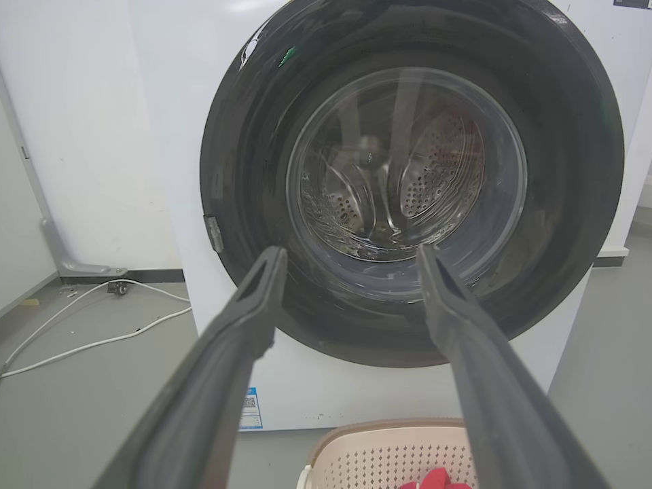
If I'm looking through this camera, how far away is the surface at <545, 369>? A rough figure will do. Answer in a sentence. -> It's 22 in away.
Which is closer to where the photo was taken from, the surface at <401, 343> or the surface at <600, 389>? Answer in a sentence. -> The surface at <401, 343> is closest.
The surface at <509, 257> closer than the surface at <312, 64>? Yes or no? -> no
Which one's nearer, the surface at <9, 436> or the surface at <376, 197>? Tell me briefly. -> Going with the surface at <376, 197>.
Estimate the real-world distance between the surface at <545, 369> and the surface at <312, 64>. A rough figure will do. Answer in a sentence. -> It comes to 25 in.
